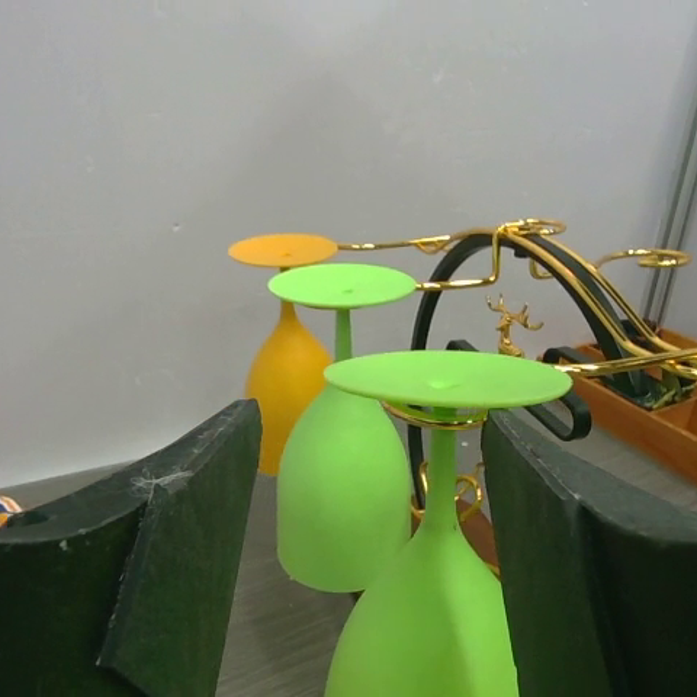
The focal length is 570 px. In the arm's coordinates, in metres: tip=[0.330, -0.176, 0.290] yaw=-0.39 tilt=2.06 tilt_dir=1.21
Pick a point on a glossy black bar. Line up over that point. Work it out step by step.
Glossy black bar: at (423, 312)
Where the gripper would land: (357, 660)
Offset right in the picture ~ 0.039 m
Offset up in the picture ~ 0.287 m
Picture right, in the arm's axes = (cos(yaw), sin(yaw)) = (cos(-0.39), sin(-0.39)) = (0.925, -0.380)
Picture up, in the arm's axes = (-sin(yaw), cos(yaw)) = (0.380, 0.925)
Move = offset right * picture right + offset up * picture up = 0.039 * (0.925, -0.380) + 0.287 * (0.380, 0.925) = (0.145, 0.251) m
Goal = tip + move = (0.330, -0.176) + (0.145, 0.251) = (0.475, 0.075) m
Length of the move = sqrt(0.145**2 + 0.251**2) = 0.290 m
Lined up already (within 0.02 m)? 0.290 >= 0.02, so no
